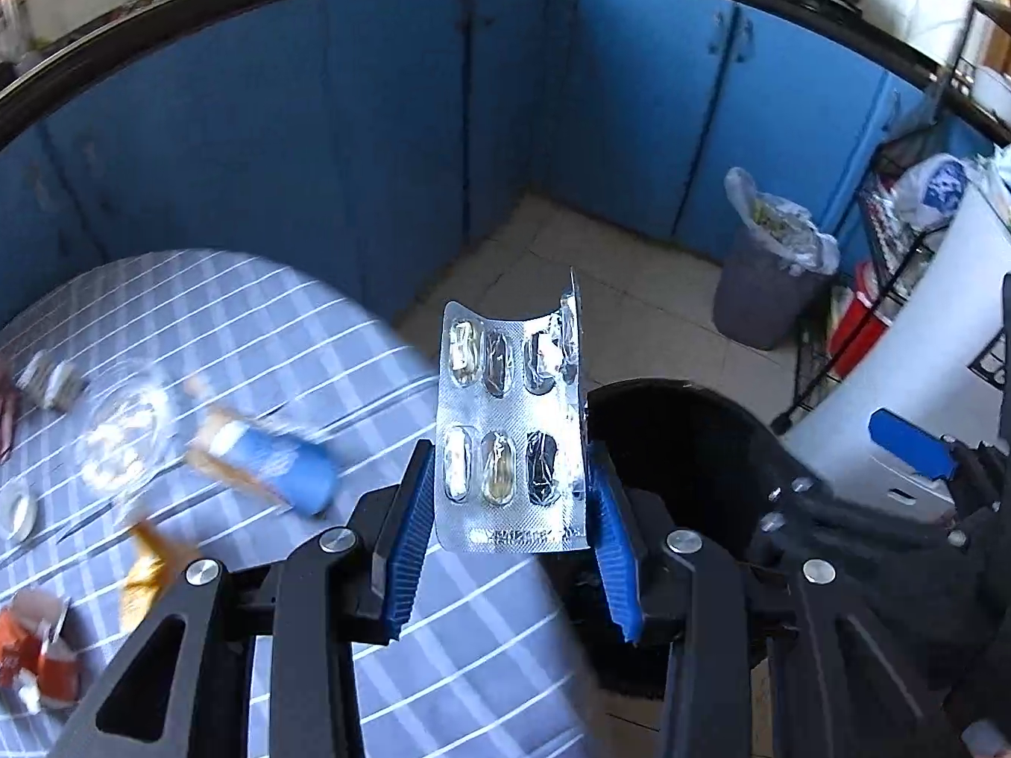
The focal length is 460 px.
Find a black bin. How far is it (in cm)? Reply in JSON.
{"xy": [702, 418], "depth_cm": 33.3}
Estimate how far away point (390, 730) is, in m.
0.131
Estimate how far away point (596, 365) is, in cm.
101.7
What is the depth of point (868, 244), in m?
0.671
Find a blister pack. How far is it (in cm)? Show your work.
Position in the image: (510, 436)
Opposite edges: (509, 321), (511, 554)
Size in pixels = sqrt((511 - 509)^2 + (554 - 321)^2) = 233 px
True size: about 6.1 cm
Depth = focal length * true size / size in pixels = 460 * 6.1 / 233 = 12.0 cm
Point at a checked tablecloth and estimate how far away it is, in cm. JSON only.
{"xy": [435, 674], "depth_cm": 14.8}
